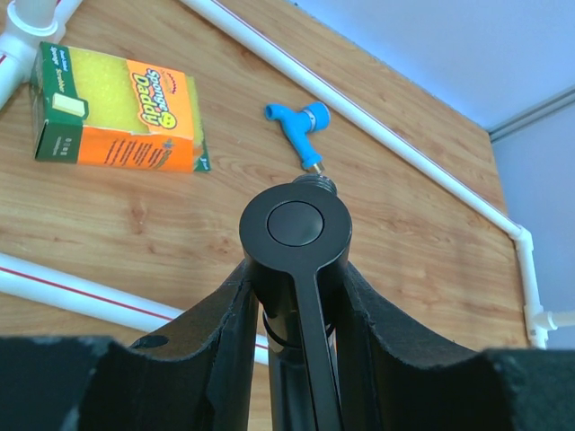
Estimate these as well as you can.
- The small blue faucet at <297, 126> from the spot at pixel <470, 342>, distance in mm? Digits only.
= 441
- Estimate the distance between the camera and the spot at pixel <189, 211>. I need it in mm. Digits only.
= 400
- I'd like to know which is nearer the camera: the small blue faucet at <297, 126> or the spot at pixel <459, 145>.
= small blue faucet at <297, 126>
